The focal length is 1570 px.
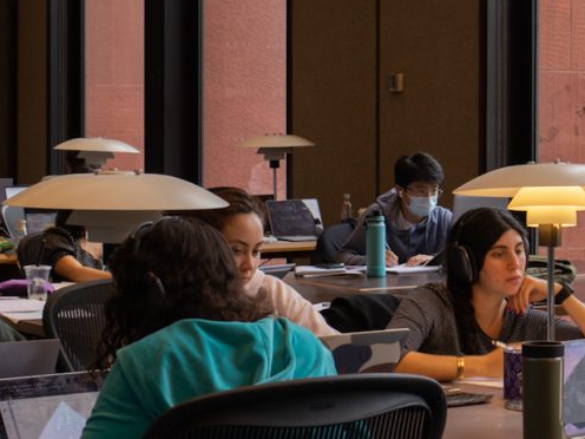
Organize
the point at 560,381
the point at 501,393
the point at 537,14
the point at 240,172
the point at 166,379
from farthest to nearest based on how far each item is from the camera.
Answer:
the point at 240,172
the point at 537,14
the point at 501,393
the point at 560,381
the point at 166,379

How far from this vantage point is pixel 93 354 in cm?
408

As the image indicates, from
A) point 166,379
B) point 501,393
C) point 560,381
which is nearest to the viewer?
point 166,379

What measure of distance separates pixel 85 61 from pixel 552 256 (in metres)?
8.29

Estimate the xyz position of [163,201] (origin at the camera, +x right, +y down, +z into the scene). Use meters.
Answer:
(-0.24, -0.03, 2.99)

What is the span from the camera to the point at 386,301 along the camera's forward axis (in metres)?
5.40

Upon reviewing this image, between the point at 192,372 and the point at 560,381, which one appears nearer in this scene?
the point at 192,372

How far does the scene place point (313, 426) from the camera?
2.18 m

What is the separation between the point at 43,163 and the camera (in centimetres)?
1137

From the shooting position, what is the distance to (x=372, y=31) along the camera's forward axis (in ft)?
26.7

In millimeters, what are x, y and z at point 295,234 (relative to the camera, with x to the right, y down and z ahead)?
(16, 73, 7875)

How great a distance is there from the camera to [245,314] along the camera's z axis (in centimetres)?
253

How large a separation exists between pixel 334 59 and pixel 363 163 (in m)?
0.62

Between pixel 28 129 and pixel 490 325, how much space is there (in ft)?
26.0

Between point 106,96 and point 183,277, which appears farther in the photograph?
point 106,96

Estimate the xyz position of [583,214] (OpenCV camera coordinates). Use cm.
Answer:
(129, -2, 692)

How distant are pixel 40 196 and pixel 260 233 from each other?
3.55ft

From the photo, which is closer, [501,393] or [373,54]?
[501,393]

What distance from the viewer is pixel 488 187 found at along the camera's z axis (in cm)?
320

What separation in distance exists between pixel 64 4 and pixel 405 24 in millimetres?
4000

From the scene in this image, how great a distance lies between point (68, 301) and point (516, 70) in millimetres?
3773

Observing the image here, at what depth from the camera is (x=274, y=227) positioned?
25.7 feet

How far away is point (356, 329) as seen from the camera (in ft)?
17.3
